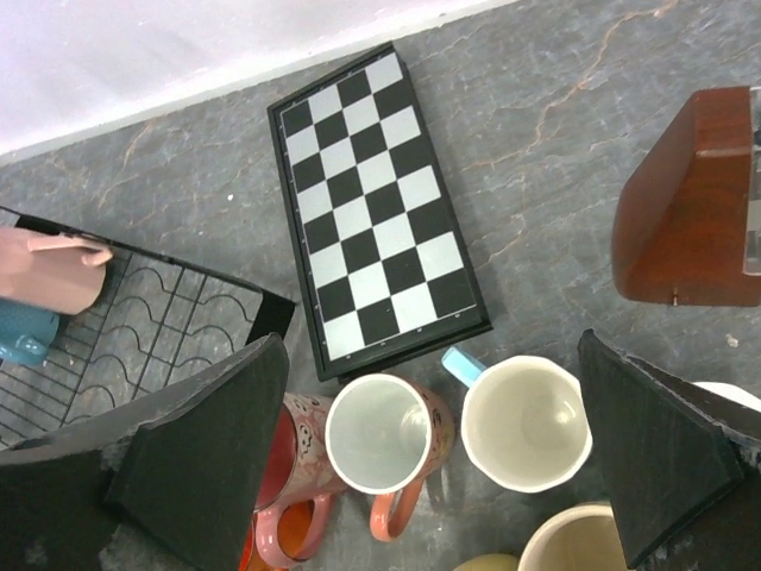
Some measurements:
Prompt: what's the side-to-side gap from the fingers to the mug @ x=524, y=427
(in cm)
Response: Right: 6.3 cm

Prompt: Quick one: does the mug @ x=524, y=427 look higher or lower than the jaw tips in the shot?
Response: Lower

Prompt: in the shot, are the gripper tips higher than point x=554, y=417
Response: Yes

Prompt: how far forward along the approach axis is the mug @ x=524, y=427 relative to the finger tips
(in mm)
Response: 67 mm

